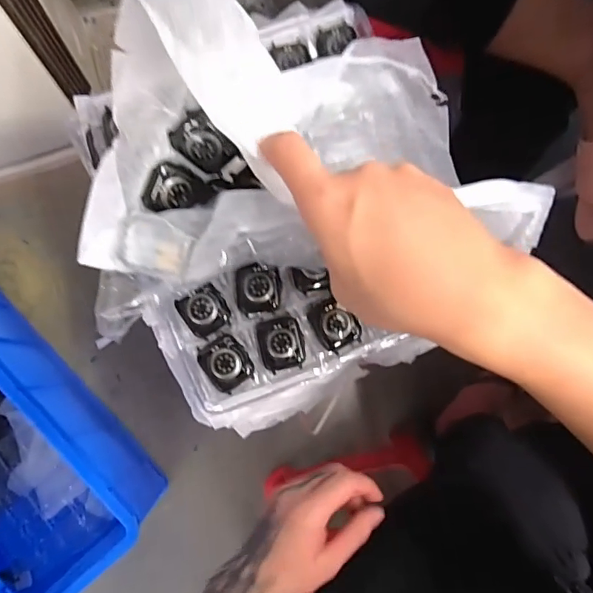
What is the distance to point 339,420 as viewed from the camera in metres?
1.015

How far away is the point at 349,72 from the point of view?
1.419ft

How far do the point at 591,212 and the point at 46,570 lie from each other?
44.52 inches

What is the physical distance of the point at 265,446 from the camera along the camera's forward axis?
996mm

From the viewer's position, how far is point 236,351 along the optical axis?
39.6 centimetres

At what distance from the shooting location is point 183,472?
3.131ft

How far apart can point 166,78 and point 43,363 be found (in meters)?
0.707

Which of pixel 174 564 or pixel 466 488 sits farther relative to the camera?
pixel 174 564

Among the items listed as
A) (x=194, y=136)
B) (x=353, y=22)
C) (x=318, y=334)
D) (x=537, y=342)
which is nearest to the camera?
(x=537, y=342)

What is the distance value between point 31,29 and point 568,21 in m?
0.703

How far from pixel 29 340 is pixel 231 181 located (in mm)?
692

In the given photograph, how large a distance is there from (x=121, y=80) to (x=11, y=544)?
92.5 cm

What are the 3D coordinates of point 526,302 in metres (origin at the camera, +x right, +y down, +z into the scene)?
(0.099, 0.004, 0.210)

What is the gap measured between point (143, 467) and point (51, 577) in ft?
0.973

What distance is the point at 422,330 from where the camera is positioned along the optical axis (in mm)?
221

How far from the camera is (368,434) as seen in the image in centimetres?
98.6

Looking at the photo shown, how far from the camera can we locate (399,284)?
0.222m

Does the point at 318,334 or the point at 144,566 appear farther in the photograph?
the point at 144,566

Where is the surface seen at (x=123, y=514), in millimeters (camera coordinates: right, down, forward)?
(-259, 330, 683)

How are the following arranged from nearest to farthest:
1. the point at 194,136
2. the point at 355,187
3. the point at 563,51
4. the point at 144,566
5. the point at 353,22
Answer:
the point at 355,187, the point at 194,136, the point at 353,22, the point at 563,51, the point at 144,566

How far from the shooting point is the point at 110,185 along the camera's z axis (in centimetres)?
34.0

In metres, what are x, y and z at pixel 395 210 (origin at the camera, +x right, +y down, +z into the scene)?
(0.046, -0.038, 0.227)

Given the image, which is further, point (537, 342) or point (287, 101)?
point (287, 101)
